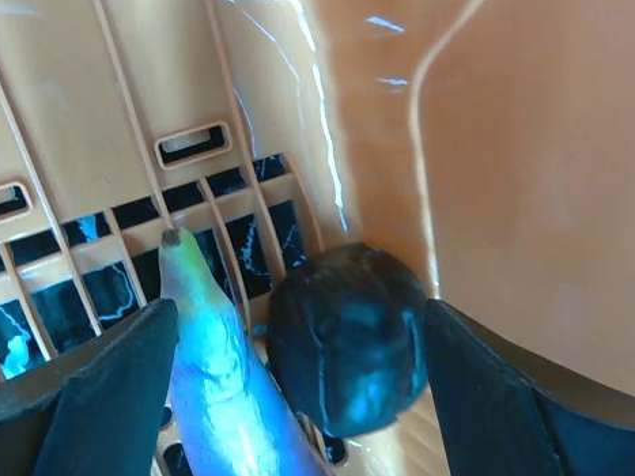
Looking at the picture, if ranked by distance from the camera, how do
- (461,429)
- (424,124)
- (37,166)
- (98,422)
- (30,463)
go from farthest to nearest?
(424,124) → (37,166) → (461,429) → (98,422) → (30,463)

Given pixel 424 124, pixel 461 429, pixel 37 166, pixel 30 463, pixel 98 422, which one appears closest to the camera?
pixel 30 463

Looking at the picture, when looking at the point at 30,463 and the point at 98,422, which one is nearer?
the point at 30,463

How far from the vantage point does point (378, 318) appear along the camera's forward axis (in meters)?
0.172

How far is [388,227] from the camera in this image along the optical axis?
213 mm

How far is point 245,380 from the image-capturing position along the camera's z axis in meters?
0.161

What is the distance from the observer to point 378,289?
0.179 meters

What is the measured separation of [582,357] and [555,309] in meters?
0.016

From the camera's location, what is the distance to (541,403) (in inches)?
3.11

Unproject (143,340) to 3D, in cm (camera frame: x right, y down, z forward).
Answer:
(-4.0, 2.3, 12.0)

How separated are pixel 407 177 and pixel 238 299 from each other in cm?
7.7

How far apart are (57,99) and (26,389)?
3.82 inches

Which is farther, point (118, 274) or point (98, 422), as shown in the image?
point (118, 274)

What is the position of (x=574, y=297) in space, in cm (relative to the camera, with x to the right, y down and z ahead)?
(7.7, 1.8, 16.0)

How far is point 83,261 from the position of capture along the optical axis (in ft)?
0.538

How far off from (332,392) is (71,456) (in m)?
0.103

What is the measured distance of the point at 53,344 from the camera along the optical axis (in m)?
0.168

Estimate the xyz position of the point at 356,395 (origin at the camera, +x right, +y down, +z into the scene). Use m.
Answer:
(0.013, 0.051, 0.174)

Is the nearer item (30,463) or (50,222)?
(30,463)

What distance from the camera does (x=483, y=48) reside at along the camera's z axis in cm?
15.8

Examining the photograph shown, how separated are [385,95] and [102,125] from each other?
9.6cm

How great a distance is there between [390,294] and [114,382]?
0.101 m

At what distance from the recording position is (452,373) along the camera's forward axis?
4.87 inches
